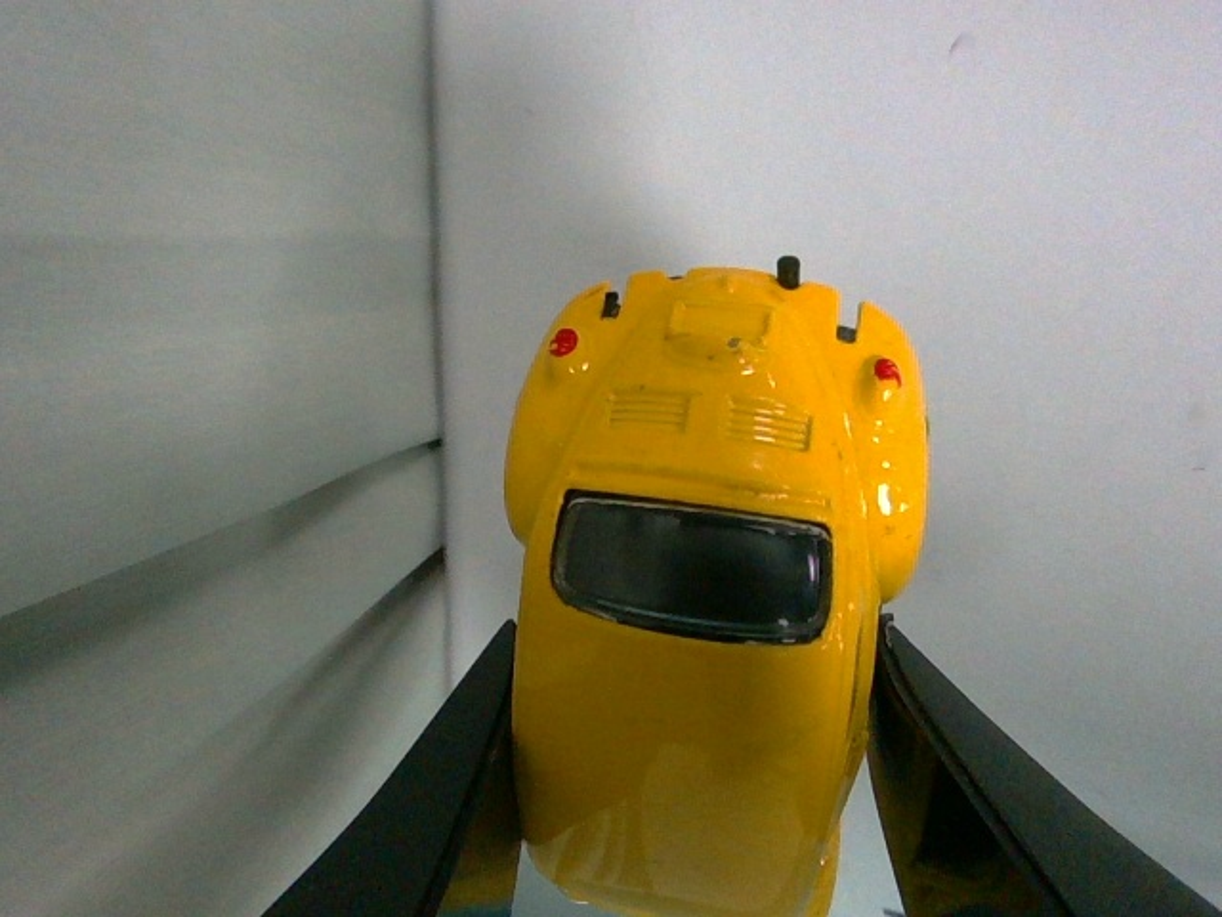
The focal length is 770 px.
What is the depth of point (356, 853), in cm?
6.2
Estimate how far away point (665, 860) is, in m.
0.077
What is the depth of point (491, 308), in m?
0.191
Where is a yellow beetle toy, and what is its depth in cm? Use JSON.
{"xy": [711, 631], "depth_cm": 7.0}
